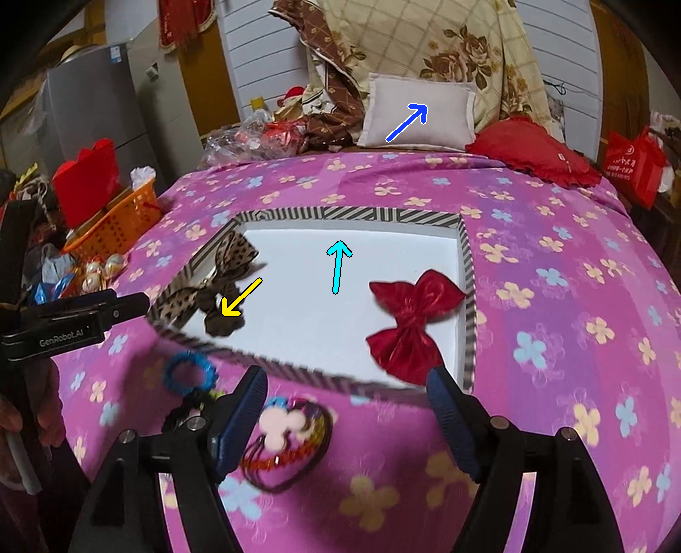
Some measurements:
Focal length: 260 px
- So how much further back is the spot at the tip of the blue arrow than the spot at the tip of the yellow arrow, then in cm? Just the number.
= 45.9
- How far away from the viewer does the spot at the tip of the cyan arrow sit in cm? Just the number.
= 33.3
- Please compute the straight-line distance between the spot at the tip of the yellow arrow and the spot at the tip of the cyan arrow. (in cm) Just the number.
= 16.9
